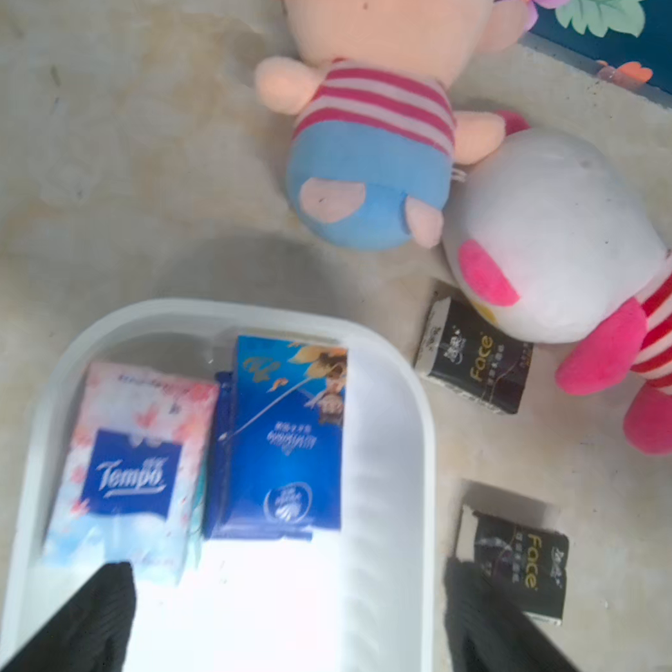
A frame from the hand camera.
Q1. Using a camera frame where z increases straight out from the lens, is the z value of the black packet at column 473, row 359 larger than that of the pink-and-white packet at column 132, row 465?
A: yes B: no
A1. A

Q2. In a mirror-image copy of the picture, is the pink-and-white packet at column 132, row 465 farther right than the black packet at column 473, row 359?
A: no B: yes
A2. B

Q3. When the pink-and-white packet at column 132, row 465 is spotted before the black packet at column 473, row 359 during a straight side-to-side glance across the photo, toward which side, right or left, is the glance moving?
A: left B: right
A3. B

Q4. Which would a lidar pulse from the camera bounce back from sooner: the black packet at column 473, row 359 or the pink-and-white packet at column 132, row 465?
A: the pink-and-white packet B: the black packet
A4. A

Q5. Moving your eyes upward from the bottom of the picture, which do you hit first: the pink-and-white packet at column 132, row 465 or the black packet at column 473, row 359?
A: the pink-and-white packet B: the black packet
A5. A

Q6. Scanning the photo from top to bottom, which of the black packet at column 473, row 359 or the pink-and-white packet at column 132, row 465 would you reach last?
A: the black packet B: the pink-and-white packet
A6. B

